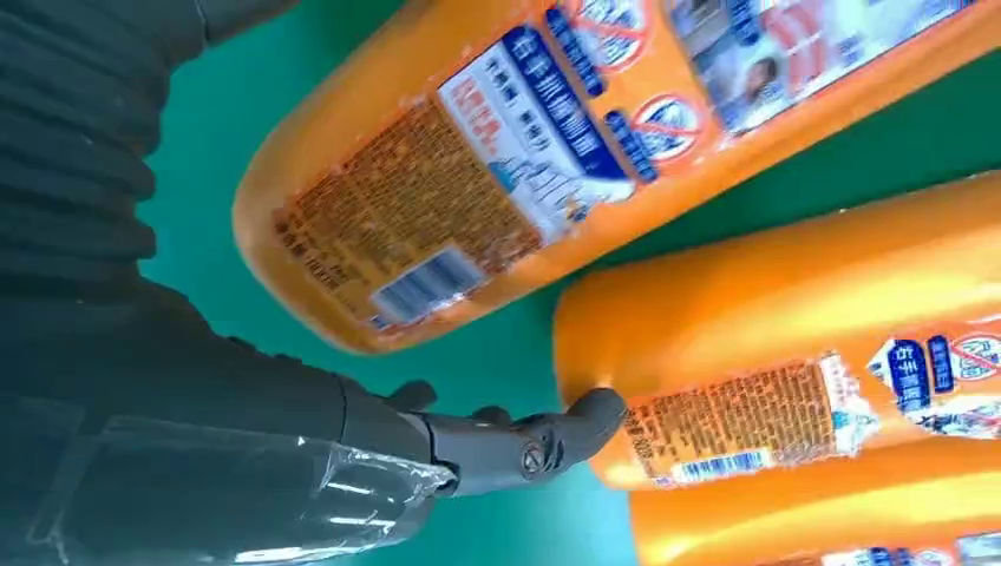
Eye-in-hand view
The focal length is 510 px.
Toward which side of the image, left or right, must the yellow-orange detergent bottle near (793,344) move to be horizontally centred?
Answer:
left
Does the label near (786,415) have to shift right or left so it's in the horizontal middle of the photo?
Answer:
left
